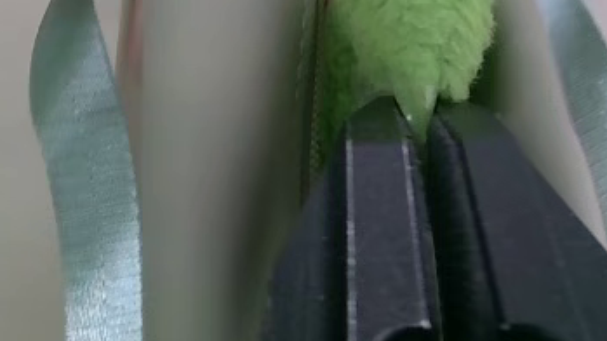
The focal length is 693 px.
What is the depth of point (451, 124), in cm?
8.1
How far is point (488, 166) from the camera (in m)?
0.07
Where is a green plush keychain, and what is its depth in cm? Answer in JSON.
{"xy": [408, 23], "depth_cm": 9.1}
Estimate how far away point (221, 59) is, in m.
0.10
